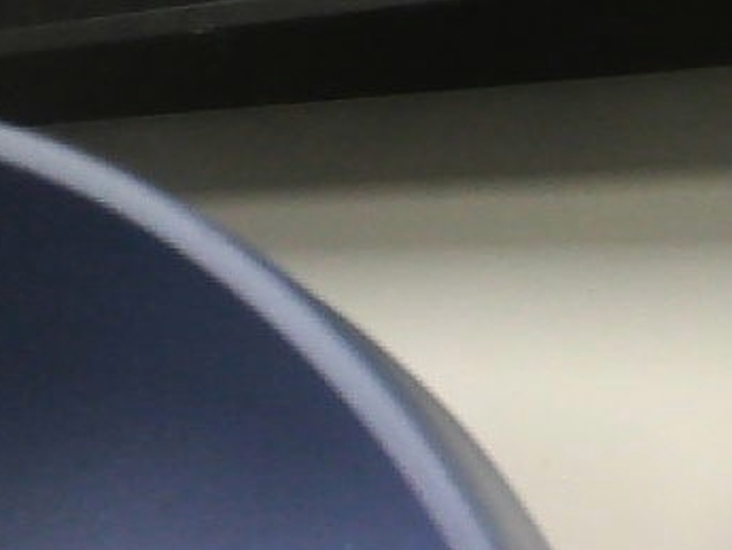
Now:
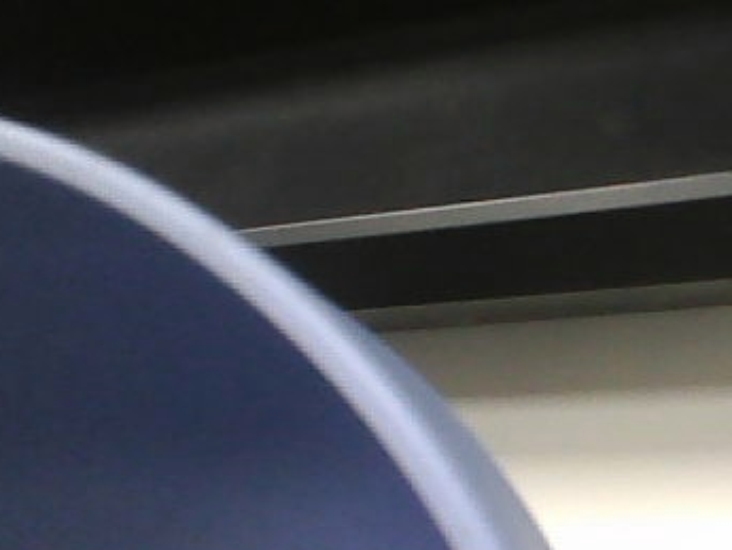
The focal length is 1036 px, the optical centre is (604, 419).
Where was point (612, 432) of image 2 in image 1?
[659, 213]
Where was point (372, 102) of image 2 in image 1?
out of view
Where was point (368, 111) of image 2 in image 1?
out of view
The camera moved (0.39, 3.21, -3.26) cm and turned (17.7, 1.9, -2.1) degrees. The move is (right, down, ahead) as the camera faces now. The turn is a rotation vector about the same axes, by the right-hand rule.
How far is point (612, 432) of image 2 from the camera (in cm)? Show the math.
Match in image 1: (659, 213)
Lens distortion: small
Without the rotation = (659, 213) rotated by (-17.7, -1.9, 2.1) degrees = (625, 538)
Disparity in y = 538 - 432 = 106 px
Pixels from centre = 538 - 419 = 119 px
Depth = (focal length * move down - pixels from centre * move ahead) / disparity = (1036 * 3.21 - 119 * (-3.26)) / 106 = (3325.56 - (-387.94)) / 106 = 3713.5 / 106 = 35.0 cm
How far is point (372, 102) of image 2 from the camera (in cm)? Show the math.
Match in image 1: out of view, so can't triangulate
Depth: about 36.6 cm
